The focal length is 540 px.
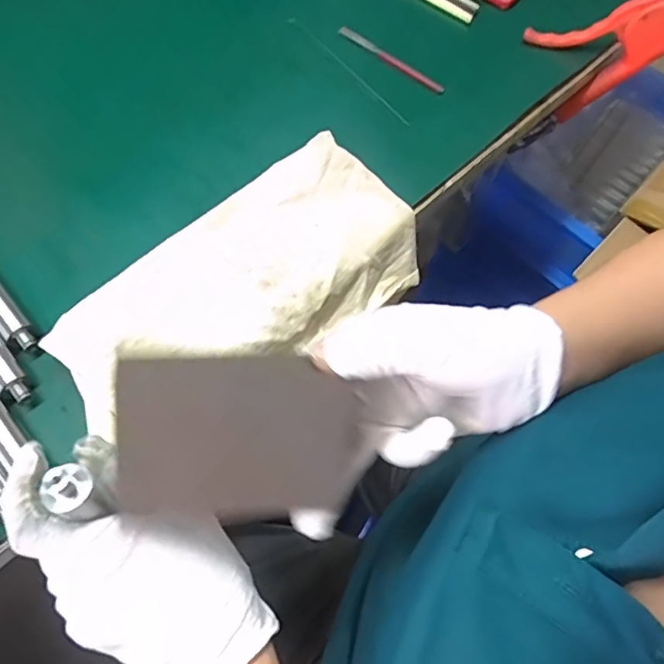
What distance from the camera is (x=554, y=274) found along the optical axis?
0.728 meters

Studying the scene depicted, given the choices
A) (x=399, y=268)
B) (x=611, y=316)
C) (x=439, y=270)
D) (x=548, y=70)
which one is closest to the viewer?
(x=611, y=316)

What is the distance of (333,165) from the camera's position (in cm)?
38.3

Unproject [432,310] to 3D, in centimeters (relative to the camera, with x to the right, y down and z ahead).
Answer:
(4.8, -1.0, 26.2)

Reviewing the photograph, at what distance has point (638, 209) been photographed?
0.598 meters

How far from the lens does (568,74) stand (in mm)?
449

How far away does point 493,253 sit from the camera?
74.6 cm

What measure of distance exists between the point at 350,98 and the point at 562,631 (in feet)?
1.240

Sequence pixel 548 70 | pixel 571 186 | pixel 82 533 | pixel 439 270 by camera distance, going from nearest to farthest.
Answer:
pixel 82 533
pixel 548 70
pixel 571 186
pixel 439 270

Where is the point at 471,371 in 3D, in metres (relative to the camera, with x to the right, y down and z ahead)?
(0.063, 0.018, 0.245)

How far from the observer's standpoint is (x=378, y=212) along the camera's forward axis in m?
0.383

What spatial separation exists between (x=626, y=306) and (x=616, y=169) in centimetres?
50.5

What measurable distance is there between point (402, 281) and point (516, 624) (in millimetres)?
251

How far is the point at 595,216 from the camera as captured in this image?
723mm

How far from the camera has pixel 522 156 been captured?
0.666 meters

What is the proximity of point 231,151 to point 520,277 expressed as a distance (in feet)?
1.607

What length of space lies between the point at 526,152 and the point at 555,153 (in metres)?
0.046

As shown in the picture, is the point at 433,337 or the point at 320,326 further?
the point at 320,326

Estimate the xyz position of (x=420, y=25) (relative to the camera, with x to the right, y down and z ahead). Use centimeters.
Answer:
(7.8, -27.1, 48.2)

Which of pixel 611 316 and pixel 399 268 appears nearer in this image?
pixel 611 316

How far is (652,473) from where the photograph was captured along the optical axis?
0.695 ft

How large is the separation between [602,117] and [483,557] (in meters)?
0.672

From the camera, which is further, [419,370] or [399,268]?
[399,268]
